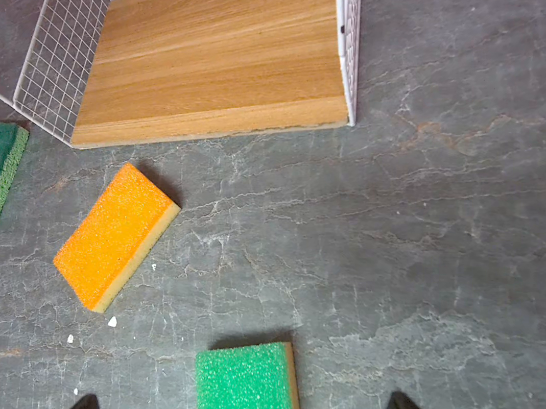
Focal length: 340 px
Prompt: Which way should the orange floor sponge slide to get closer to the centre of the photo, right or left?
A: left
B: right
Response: B

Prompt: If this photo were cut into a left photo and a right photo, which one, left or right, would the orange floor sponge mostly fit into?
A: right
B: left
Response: B

